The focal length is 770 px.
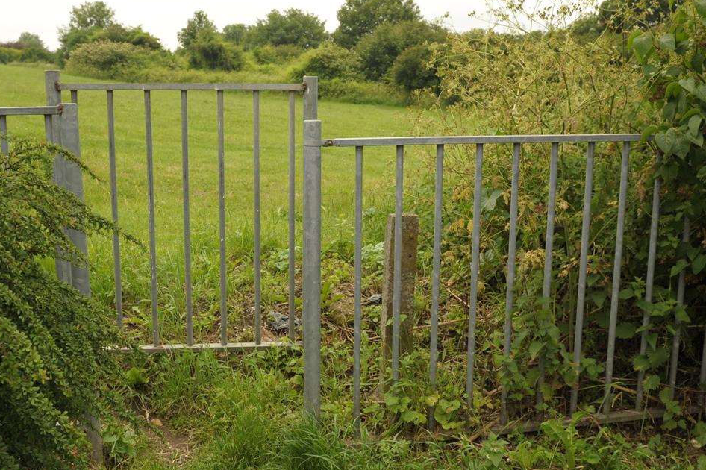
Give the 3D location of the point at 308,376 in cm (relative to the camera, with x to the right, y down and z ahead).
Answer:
(-19, 61, 333)

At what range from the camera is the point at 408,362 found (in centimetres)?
346

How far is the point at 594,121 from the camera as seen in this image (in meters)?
3.88

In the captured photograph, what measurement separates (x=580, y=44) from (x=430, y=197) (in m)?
1.39

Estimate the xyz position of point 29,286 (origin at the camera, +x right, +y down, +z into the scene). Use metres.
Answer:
(-1.01, 0.16, 2.36)

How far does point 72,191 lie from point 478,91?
2719 millimetres

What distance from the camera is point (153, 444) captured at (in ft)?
11.6

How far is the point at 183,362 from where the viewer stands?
3.95m

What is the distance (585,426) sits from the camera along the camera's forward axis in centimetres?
366

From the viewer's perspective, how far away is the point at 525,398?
144 inches

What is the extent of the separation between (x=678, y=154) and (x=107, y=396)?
237 cm

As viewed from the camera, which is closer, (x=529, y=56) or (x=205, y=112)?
(x=529, y=56)

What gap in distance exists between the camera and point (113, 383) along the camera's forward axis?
12.9 ft

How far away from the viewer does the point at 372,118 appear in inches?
626

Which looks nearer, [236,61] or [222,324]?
[222,324]

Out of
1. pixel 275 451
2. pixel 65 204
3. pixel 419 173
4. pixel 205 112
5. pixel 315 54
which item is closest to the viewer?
pixel 65 204

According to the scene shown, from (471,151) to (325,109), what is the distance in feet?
43.6

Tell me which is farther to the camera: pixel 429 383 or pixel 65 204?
pixel 429 383

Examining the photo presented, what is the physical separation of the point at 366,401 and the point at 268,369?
27.7 inches

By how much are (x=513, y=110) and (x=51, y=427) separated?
286 centimetres

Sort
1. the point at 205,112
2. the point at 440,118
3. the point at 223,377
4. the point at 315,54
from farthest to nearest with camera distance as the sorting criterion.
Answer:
1. the point at 315,54
2. the point at 205,112
3. the point at 440,118
4. the point at 223,377

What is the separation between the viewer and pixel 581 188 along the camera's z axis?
383cm

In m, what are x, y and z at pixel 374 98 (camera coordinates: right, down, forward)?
(0.57, -3.75, 21.13)
